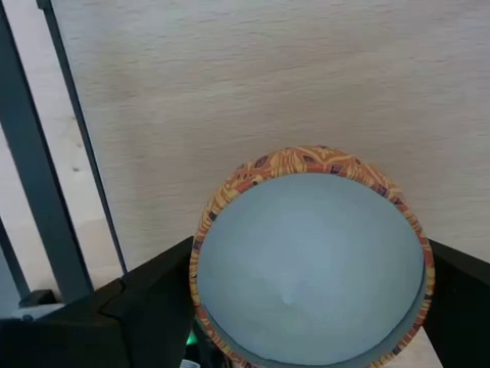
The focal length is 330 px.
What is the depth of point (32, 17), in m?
0.247
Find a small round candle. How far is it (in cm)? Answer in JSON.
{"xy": [310, 271], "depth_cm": 8.4}
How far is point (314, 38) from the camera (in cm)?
10.8
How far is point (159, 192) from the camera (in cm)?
12.9
